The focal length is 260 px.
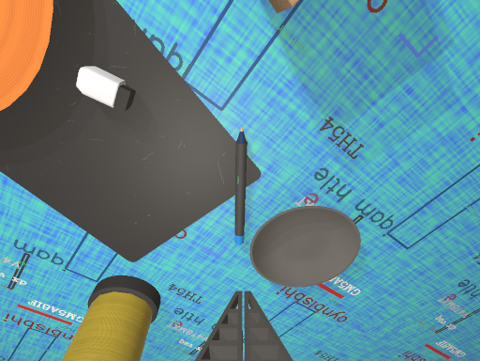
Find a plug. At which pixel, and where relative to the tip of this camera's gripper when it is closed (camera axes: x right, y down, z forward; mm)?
(105,87), offset (-107, -123, 90)

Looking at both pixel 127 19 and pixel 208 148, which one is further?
pixel 208 148

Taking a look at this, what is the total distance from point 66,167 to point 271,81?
215 mm

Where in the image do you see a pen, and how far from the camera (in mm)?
(240, 186), 259 mm

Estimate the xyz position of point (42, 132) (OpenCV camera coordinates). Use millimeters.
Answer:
(-183, -44, 239)

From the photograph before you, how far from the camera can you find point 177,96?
225 millimetres

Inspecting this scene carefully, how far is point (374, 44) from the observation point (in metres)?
0.208

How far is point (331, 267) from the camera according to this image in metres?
0.314

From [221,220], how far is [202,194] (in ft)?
0.134

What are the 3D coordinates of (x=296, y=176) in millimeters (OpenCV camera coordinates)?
(59, -4, 267)

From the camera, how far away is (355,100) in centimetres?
23.0

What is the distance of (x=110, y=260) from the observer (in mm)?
323

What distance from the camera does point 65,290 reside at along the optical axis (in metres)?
0.349

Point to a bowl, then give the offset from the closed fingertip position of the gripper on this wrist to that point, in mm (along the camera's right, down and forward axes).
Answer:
(304, 246), offset (77, 29, 198)

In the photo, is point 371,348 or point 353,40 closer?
point 353,40

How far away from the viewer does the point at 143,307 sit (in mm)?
323

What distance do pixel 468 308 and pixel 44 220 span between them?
58.6 centimetres

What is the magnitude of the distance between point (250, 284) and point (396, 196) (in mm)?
211

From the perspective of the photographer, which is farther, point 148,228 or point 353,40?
point 148,228

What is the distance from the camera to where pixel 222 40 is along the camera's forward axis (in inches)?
8.06
